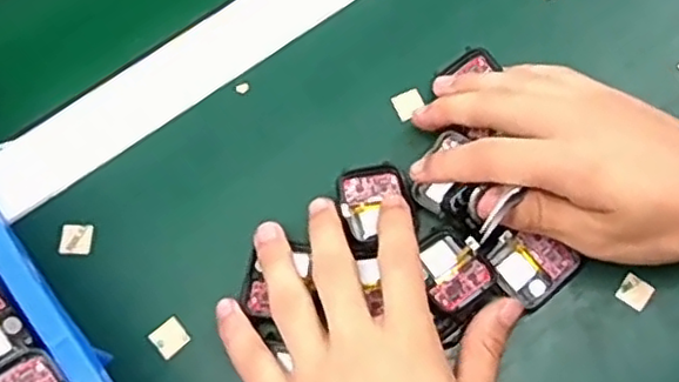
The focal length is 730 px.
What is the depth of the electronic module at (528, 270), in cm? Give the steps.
Edge pixels: (498, 237), (560, 287)
True span ≈ 4.1 cm
Span in the image = √((560 - 498)² + (287 - 237)²) = 80 px
Depth = focal length · true span / span in the image = 730 · 4.1 / 80 = 37.4 cm
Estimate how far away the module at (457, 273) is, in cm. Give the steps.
Edge pixels: (423, 242), (476, 300)
True span ≈ 3.9 cm
Span in the image = √((476 - 423)² + (300 - 242)²) = 79 px
Depth = focal length · true span / span in the image = 730 · 3.9 / 79 = 36.0 cm
